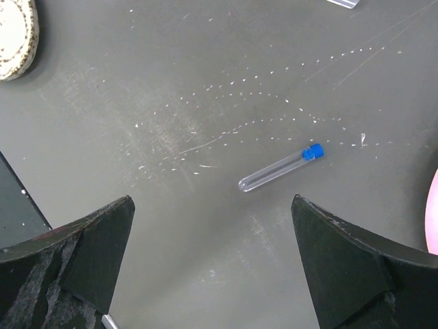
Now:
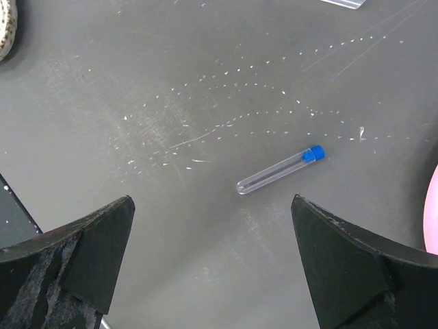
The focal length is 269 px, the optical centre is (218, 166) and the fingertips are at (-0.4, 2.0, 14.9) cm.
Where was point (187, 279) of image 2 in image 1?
[194, 282]
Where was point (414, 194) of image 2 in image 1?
[416, 198]
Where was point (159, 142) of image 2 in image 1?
[168, 149]
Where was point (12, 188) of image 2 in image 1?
[29, 192]
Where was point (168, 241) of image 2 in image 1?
[176, 244]
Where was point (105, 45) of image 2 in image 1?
[118, 58]
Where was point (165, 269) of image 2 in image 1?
[172, 272]
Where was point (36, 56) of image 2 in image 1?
[55, 69]
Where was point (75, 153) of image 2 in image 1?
[89, 159]
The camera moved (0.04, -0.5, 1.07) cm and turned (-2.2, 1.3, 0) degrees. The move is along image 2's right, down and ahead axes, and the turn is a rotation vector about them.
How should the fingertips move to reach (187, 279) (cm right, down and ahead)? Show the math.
In image 1: (194, 282)
Lens distortion: small
Without the rotation = (194, 282) rotated by (2.2, -1.3, 0) degrees = (188, 270)
Shift in y = 270 - 279 = -9 px, too small to triangulate
Depth ≈ 26.4 cm
Right of the camera = (x - centre x) × depth / focal length = (187 - 218) × 26.4 / 269 = -3.0 cm
Down from the camera = (y - centre y) × depth / focal length = (279 - 166) × 26.4 / 269 = 11.1 cm
Offset = (right, down, depth) - fingertips = (-3.0, 11.1, 26.4) - (-0.4, 2.0, 14.9) = (-2.6, 9.1, 11.5) cm
Between the fingers? no
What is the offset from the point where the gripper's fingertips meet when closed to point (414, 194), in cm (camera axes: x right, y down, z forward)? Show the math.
In image 1: (416, 198)
Lens distortion: small
Without the rotation = (416, 198) rotated by (2.2, -1.3, 0) degrees = (406, 187)
Shift in x = 406 - 414 = -8 px, too small to triangulate
Depth ≈ 25.2 cm
Right of the camera ≈ 18.6 cm
Down from the camera ≈ 2.6 cm
Offset = (right, down, depth) - fingertips = (18.6, 2.6, 25.2) - (-0.4, 2.0, 14.9) = (19.0, 0.6, 10.3) cm
Between the fingers? no
